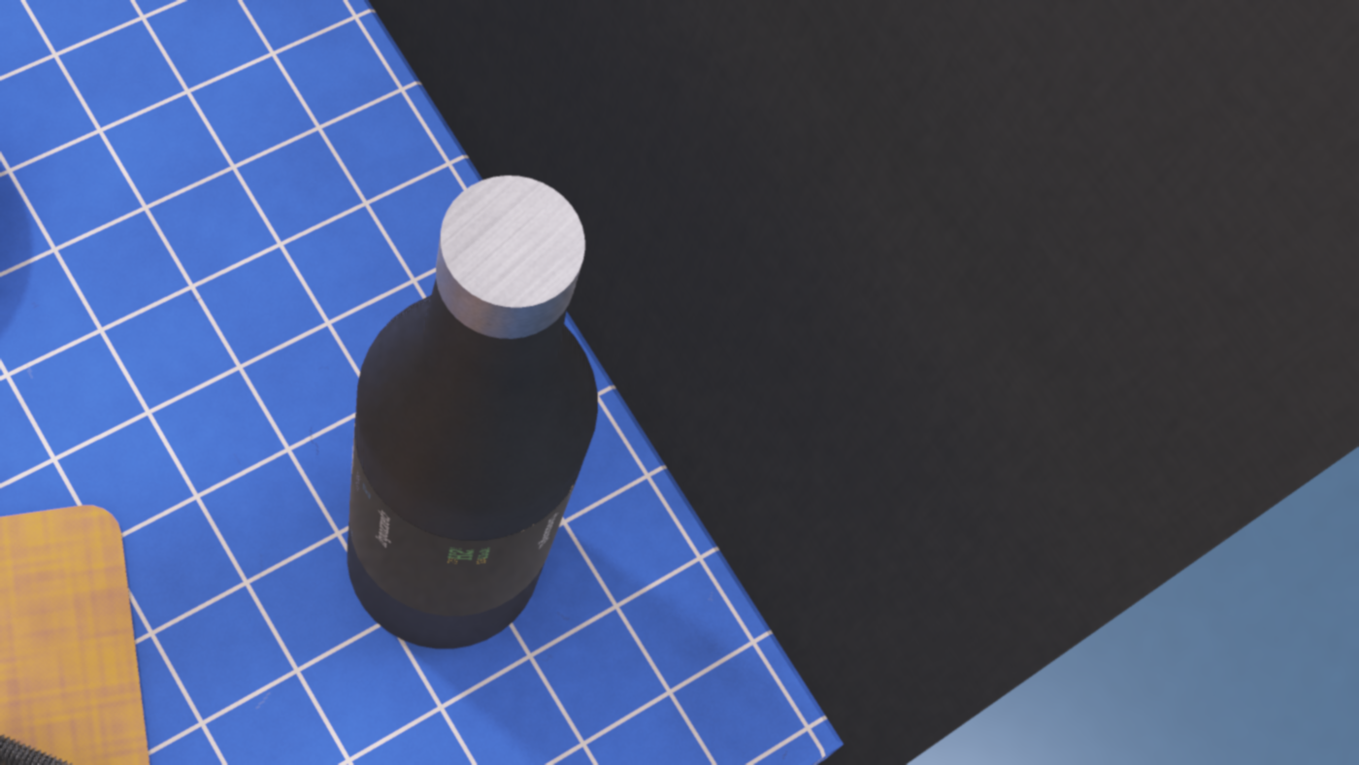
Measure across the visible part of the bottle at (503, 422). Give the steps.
Real size ≈ 5.9 cm
Edge pixels: (361, 370), (586, 453)
Size in the image = √((586 - 361)² + (453 - 370)²) = 240 px
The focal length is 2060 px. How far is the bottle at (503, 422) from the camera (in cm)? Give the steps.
Depth = focal length × real size / size in the image = 2060 × 5.9 / 240 = 50.6 cm
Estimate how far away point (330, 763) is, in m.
0.611
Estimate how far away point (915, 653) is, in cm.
92.6
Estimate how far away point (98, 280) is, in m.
0.653
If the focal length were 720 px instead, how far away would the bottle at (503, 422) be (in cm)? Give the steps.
Depth = focal length × real size / size in the image = 720 × 5.9 / 240 = 17.7 cm
